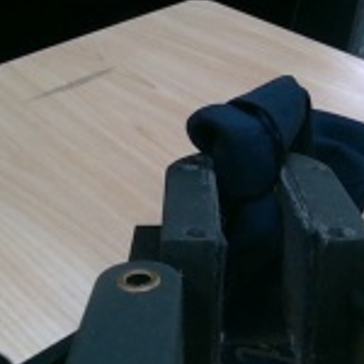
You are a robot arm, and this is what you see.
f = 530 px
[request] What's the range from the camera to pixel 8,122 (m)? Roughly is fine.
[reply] 0.41
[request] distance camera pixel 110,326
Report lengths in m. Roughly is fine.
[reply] 0.06
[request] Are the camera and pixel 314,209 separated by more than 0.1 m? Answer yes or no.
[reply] no
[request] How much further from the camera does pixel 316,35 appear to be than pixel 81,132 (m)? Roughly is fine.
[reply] 1.05
